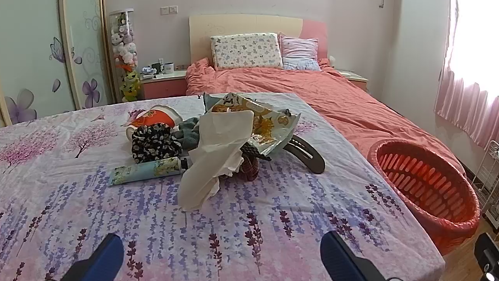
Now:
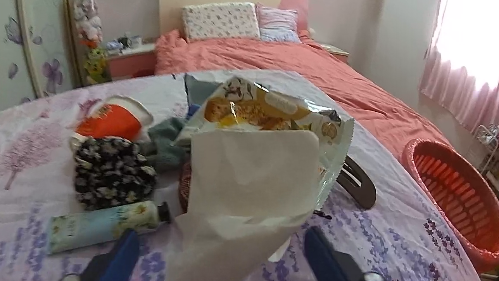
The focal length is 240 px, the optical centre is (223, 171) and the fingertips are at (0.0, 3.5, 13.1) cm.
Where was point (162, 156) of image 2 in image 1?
[186, 138]
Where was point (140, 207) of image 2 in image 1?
[171, 159]
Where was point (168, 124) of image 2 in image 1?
[190, 120]
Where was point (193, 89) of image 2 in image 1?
[208, 103]
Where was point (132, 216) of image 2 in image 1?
[166, 162]
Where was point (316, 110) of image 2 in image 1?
[277, 110]
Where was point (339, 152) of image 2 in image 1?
[287, 132]
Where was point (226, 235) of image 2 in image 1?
[209, 151]
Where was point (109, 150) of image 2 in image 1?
[157, 128]
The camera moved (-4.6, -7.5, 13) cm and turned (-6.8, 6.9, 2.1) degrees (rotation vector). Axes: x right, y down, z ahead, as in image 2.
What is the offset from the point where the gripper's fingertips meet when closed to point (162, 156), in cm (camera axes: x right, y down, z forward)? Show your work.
Same point in image 1: (186, 138)
Lens distortion: small
Corrected for the turn = (186, 138) rotated by (6.8, -6.9, -2.1) degrees = (153, 109)
Shift in y = 109 - 156 = -47 px
Pixels from centre = 109 - 171 = -62 px
Depth = (focal length * move down - pixels from centre * move ahead) / shift = (240 * (-7.5) - (-62) * 13) / (-47) = (-1800 - (-806)) / (-47) = -994 / (-47) = 21.1 cm
Right of the camera = (x - centre x) * depth / focal length = (162 - 223) * 21.1 / 240 = -5.4 cm
Down from the camera = (y - centre y) * depth / focal length = (156 - 171) * 21.1 / 240 = -1.3 cm
Offset = (right, down, depth) - fingertips = (-5.4, -1.3, 21.1) - (0.0, 3.5, 13.1) = (-5.4, -4.8, 8.0) cm
Would the fingertips close on that exact spot? no
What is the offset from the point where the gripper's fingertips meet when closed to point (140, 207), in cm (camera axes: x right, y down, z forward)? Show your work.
Same point in image 1: (171, 159)
Lens distortion: small
Corrected for the turn = (171, 159) rotated by (6.8, -6.9, -2.1) degrees = (138, 132)
Shift in y = 132 - 207 = -75 px
Pixels from centre = 132 - 171 = -39 px
Depth = (focal length * move down - pixels from centre * move ahead) / shift = (240 * (-7.5) - (-39) * 13) / (-75) = (-1800 - (-507)) / (-75) = -1293 / (-75) = 17.2 cm
Right of the camera ≈ -6.3 cm
Down from the camera ≈ 2.7 cm
Offset = (right, down, depth) - fingertips = (-6.3, 2.7, 17.2) - (0.0, 3.5, 13.1) = (-6.3, -0.8, 4.1) cm
Would the fingertips close on that exact spot? no
